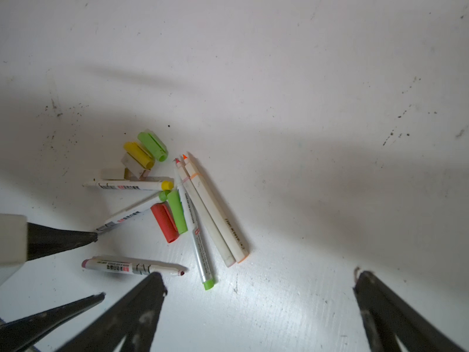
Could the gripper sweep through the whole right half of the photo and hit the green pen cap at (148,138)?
no
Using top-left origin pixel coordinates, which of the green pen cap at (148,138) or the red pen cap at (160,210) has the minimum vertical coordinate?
the green pen cap
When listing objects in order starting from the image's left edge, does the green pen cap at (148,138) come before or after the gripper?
before
